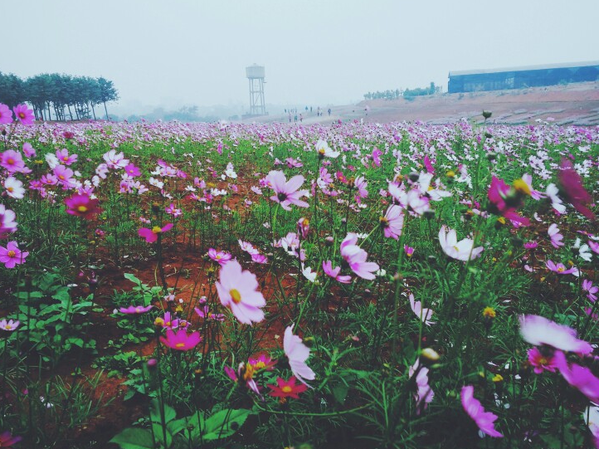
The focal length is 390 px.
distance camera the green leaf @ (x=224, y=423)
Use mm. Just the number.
549
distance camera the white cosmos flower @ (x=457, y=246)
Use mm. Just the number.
589
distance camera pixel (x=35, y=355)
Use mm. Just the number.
614
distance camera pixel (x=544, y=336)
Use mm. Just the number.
512
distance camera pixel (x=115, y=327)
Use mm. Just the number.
640
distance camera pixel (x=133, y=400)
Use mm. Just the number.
596
